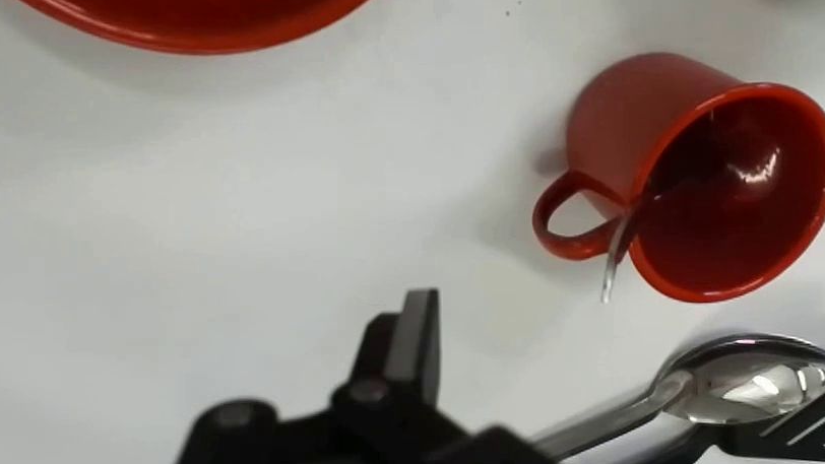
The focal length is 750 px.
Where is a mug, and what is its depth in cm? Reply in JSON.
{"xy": [700, 149], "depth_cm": 34.0}
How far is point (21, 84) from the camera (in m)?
0.276
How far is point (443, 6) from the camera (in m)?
0.304
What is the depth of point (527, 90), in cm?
32.9
